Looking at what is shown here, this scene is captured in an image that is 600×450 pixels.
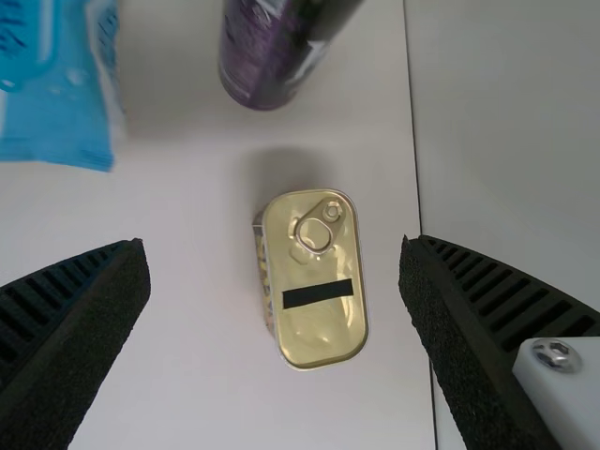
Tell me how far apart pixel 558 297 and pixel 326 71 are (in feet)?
0.75

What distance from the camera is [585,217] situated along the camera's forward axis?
0.587 ft

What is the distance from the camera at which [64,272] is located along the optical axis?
0.09 m

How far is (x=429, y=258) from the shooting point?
0.329ft

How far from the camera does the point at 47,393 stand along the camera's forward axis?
0.213ft

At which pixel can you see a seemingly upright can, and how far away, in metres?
(267, 56), 0.169 metres

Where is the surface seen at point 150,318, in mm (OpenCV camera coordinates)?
(-95, 59, 232)

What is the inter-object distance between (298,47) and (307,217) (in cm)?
8.0

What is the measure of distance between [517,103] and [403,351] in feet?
0.61

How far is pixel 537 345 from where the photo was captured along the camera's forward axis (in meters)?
0.06

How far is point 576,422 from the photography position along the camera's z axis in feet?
0.17

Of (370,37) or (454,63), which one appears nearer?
(454,63)

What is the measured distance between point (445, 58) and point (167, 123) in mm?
192

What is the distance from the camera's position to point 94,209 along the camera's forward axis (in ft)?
0.73

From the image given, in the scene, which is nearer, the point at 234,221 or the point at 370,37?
the point at 234,221

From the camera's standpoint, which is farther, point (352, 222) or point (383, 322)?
point (383, 322)

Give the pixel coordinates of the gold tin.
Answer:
(323, 267)

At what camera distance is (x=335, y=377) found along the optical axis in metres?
0.27

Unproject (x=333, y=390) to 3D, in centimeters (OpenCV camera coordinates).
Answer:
(2.3, 12.0, 26.5)
